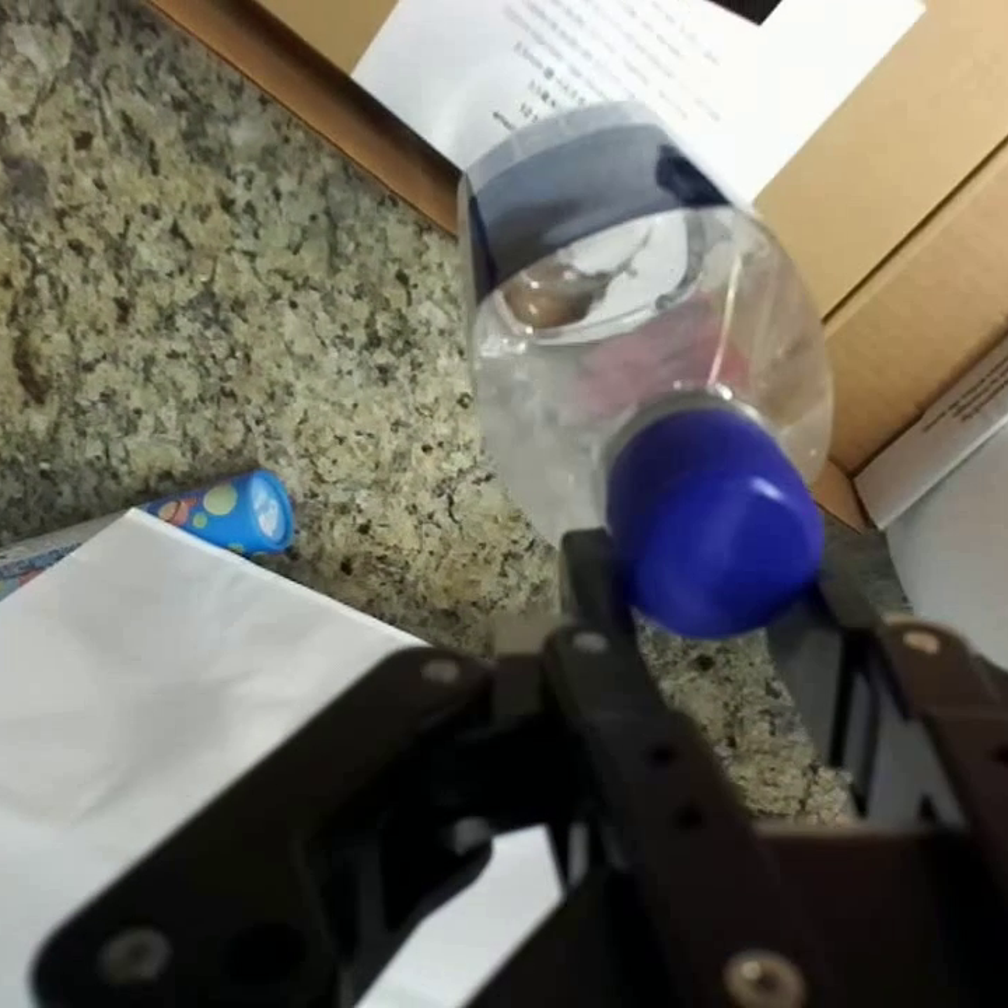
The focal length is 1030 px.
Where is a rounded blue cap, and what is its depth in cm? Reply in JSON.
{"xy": [713, 515], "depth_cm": 14.8}
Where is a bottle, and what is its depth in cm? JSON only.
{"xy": [644, 331], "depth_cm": 18.5}
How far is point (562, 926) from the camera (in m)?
0.086
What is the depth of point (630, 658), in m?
0.125
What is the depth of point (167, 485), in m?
0.454
